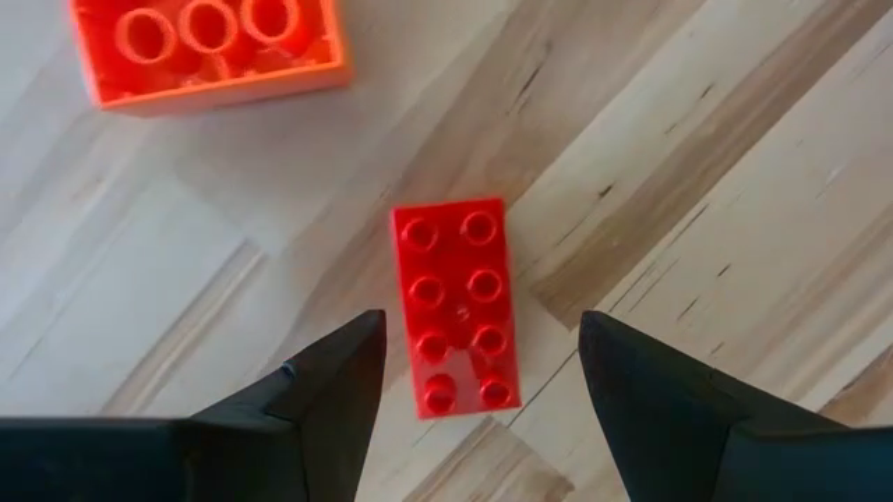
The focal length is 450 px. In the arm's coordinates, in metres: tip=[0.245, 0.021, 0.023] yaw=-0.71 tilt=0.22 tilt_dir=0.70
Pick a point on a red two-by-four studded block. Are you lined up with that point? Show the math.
Red two-by-four studded block: at (451, 246)
Spot straight below the gripper: (483, 314)
Offset right in the image ≈ -0.008 m
Offset up in the image ≈ 0.019 m
Image right, in the arm's axes = (cos(yaw), sin(yaw)) = (cos(-0.71), sin(-0.71)) = (0.758, -0.652)
Image up, in the arm's axes = (-sin(yaw), cos(yaw)) = (0.652, 0.758)
Move = offset right · image right + offset up · image up = -0.008 · (0.758, -0.652) + 0.019 · (0.652, 0.758) = (0.006, 0.020) m
Goal = tip + move = (0.245, 0.021) + (0.006, 0.020) = (0.251, 0.041) m
Distance to move = √(0.006² + 0.020²) = 0.021 m
Lined up (within 0.02 m)? 0.021 ≥ 0.02, so no
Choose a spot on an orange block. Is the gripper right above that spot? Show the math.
Orange block: at (182, 55)
Spot straight below the gripper: (483, 314)
Offset right in the image ≈ -0.078 m
Offset up in the image ≈ 0.069 m
Image right, in the arm's axes = (cos(yaw), sin(yaw)) = (cos(-0.71), sin(-0.71)) = (0.758, -0.652)
Image up, in the arm's axes = (-sin(yaw), cos(yaw)) = (0.652, 0.758)
Move = offset right · image right + offset up · image up = -0.078 · (0.758, -0.652) + 0.069 · (0.652, 0.758) = (-0.014, 0.103) m
Goal = tip + move = (0.245, 0.021) + (-0.014, 0.103) = (0.231, 0.124) m
Distance to move = √((-0.014)² + 0.103²) = 0.104 m
Lined up (within 0.02 m)? 0.104 ≥ 0.02, so no
